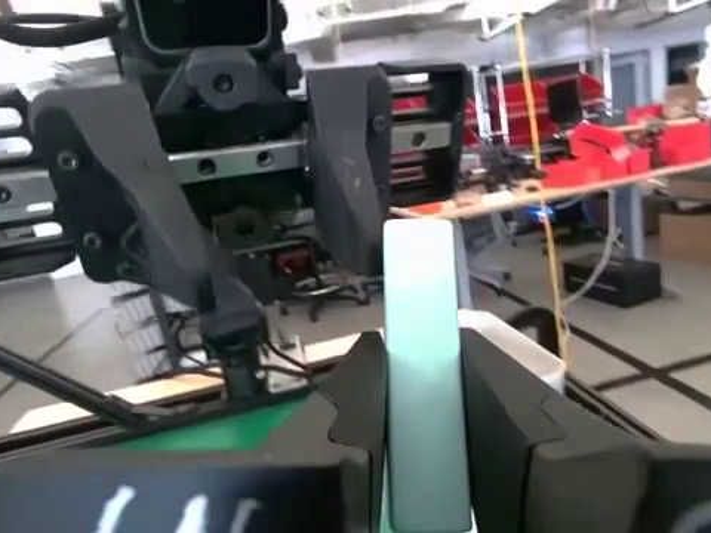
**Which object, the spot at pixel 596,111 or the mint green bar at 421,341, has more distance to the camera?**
The spot at pixel 596,111.

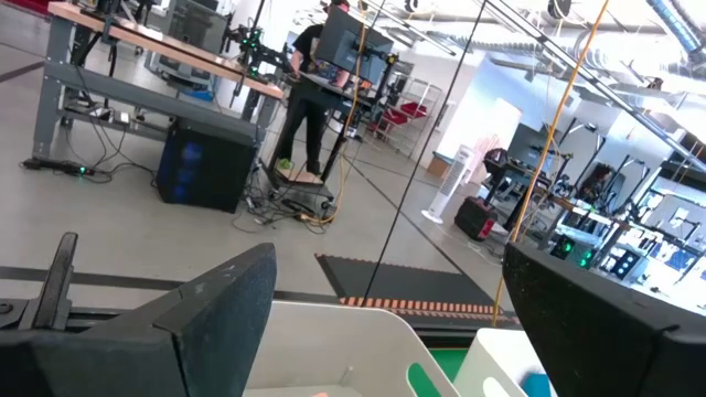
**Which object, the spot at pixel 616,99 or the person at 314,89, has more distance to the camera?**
The spot at pixel 616,99.

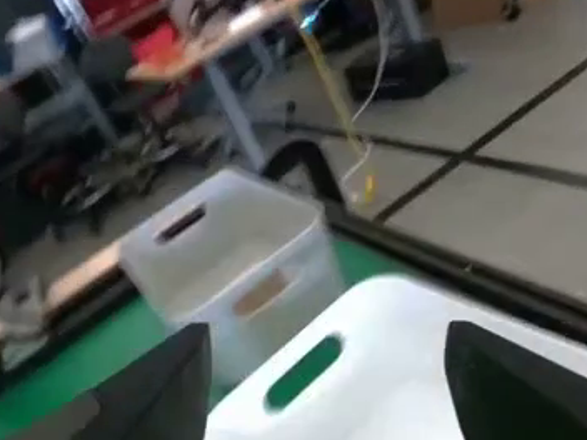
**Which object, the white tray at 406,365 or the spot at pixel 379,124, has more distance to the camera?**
The spot at pixel 379,124.

